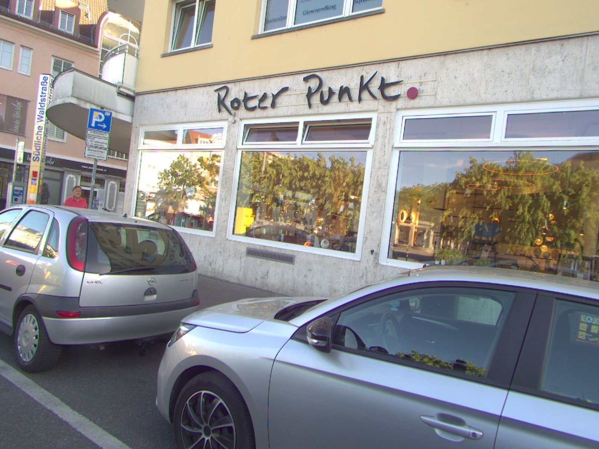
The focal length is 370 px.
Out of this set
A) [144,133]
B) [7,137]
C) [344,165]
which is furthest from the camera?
[7,137]

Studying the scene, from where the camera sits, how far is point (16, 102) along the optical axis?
23.0 m

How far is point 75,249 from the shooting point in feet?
11.2

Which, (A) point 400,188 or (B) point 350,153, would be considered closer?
(A) point 400,188

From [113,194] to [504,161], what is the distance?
25919 millimetres

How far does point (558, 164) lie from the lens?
19.8ft

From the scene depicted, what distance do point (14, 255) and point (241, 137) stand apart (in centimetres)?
539

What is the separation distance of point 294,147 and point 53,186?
23.2 m

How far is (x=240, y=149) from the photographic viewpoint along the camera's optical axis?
8280 millimetres

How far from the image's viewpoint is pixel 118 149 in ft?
52.1

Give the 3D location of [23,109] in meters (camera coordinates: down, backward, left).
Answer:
(-6.69, -23.17, 16.62)

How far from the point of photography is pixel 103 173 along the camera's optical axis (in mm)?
25817

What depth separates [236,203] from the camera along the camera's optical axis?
27.3ft

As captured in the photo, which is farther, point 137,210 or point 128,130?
point 128,130

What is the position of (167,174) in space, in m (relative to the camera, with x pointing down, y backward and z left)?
(-1.44, -11.19, 3.91)

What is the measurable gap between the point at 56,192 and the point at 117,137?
49.5ft

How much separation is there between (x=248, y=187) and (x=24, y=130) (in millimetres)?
21783

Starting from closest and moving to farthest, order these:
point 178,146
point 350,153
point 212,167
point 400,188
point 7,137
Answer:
point 400,188
point 350,153
point 178,146
point 212,167
point 7,137

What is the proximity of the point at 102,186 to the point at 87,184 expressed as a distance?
4.79 ft

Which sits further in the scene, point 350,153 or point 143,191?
point 143,191

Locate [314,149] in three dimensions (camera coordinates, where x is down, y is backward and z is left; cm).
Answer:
(-141, -721, -29)

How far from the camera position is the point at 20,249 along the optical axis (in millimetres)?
3870

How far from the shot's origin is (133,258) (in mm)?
3783
